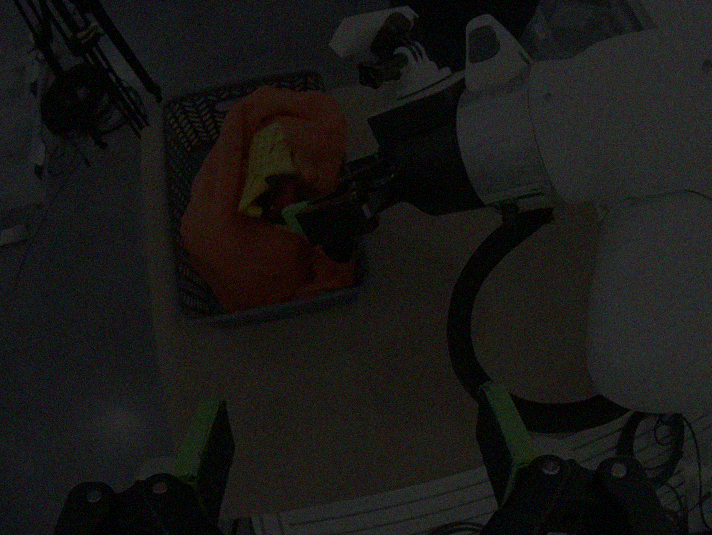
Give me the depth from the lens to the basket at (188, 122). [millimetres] About 593 mm from the camera.
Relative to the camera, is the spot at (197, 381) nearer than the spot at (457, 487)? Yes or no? yes
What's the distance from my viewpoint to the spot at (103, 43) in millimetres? Maybe 1743 mm.
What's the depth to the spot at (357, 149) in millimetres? Roughly 673 mm.
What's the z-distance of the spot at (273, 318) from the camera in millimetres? The depth is 565 mm.
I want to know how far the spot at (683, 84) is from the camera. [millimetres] About 161 mm.
